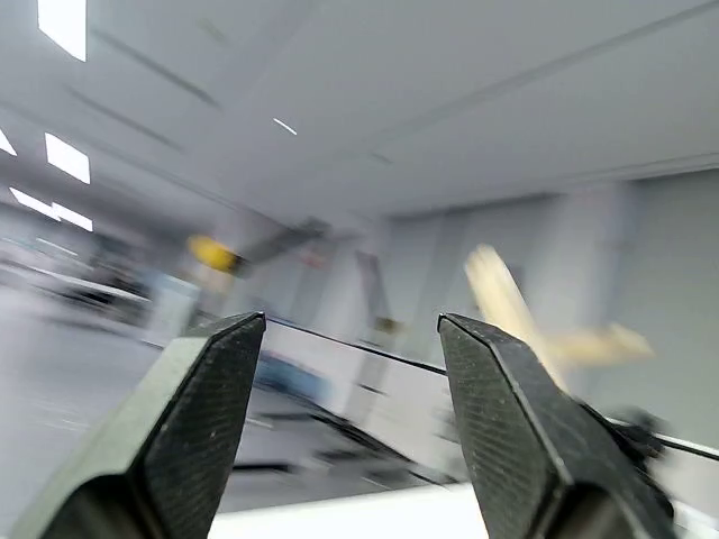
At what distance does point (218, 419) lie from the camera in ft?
0.229

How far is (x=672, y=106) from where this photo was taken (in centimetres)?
173.6

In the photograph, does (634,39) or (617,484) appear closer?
(617,484)

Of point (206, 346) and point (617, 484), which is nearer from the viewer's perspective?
point (617, 484)

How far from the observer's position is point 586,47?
1608 millimetres

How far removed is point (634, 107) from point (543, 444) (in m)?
2.492

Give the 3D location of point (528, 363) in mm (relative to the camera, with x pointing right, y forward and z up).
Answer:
(33, 67, -14)

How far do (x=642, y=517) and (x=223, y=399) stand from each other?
7.1 cm

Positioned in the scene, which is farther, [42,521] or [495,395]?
[495,395]

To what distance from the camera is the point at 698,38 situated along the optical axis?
4.588 ft

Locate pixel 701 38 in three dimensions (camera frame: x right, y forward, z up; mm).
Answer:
(1454, 1390, 1086)

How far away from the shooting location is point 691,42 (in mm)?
1421

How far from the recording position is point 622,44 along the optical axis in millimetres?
1539

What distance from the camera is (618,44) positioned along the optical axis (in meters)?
1.548

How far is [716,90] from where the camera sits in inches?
62.13

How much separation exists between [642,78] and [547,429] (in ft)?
7.719

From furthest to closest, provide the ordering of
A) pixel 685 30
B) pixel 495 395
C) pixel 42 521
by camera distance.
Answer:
pixel 685 30
pixel 495 395
pixel 42 521

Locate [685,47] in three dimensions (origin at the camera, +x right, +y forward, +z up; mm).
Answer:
(1432, 1449, 1081)

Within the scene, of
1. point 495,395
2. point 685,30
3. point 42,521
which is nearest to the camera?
point 42,521

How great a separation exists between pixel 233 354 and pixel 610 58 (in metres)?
2.268

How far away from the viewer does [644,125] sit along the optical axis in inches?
74.70

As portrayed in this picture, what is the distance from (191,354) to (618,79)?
2364 mm
